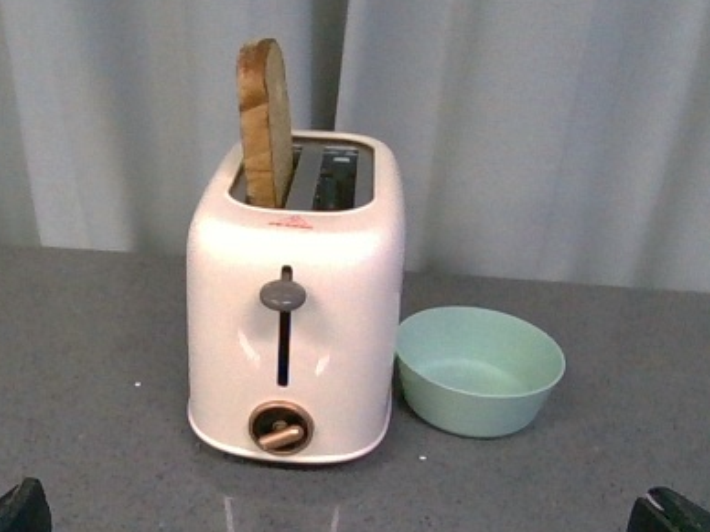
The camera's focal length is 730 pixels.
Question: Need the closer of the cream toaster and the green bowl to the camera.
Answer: cream toaster

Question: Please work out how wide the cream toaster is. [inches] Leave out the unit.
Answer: 4.8

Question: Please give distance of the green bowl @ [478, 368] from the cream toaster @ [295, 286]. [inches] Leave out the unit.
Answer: 10.1

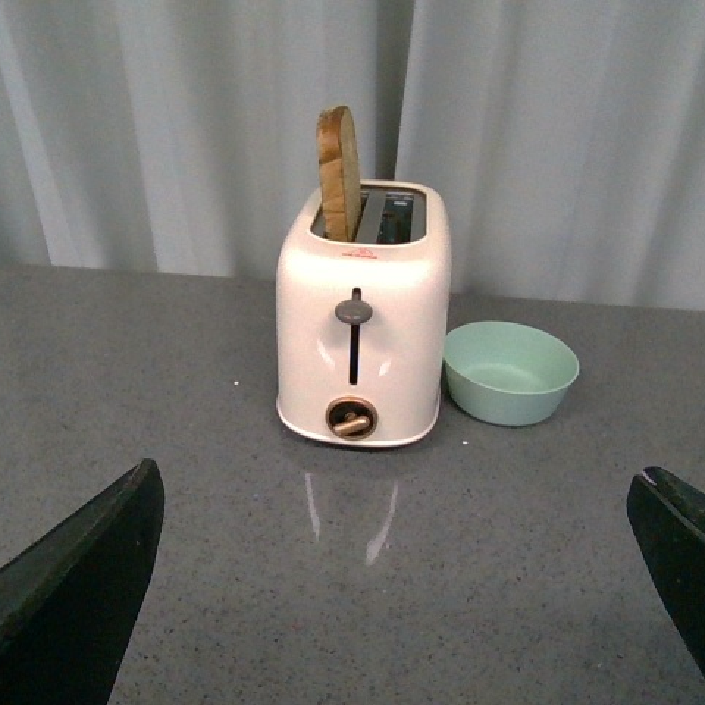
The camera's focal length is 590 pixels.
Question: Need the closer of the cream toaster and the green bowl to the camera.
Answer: cream toaster

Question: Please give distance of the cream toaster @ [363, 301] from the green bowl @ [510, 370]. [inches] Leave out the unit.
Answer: 10.1

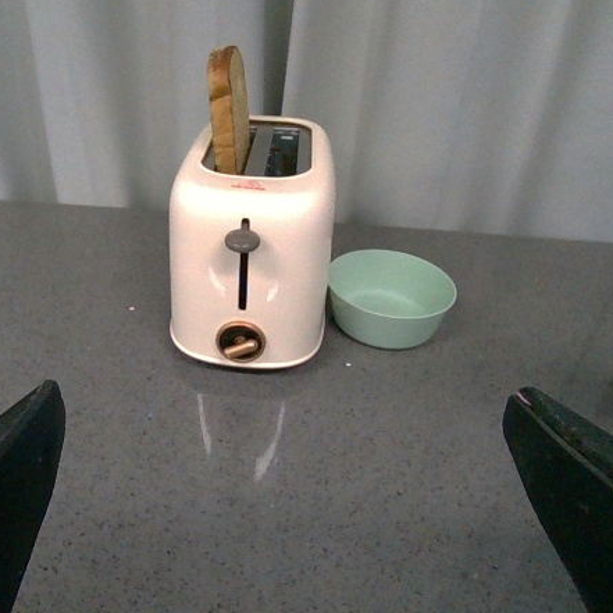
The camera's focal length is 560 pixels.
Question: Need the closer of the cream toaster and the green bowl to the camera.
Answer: cream toaster

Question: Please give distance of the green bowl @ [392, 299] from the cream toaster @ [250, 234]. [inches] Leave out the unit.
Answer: 10.0

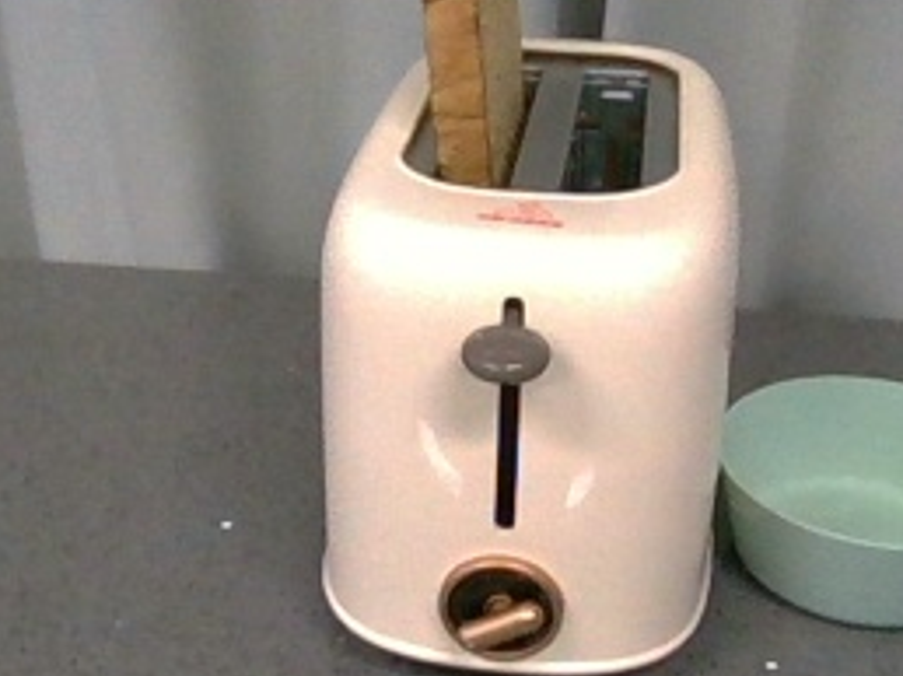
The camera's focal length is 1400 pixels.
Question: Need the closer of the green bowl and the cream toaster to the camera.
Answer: cream toaster

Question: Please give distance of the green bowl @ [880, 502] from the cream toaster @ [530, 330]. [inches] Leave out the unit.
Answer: 10.0

